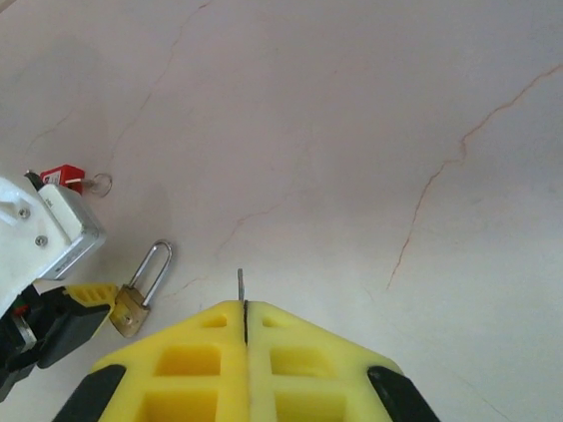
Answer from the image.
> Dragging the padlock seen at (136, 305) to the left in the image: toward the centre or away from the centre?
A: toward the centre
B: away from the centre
B
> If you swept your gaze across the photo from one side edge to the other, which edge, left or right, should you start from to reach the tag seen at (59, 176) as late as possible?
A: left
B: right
B
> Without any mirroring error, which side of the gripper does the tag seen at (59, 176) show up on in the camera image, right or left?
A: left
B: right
A
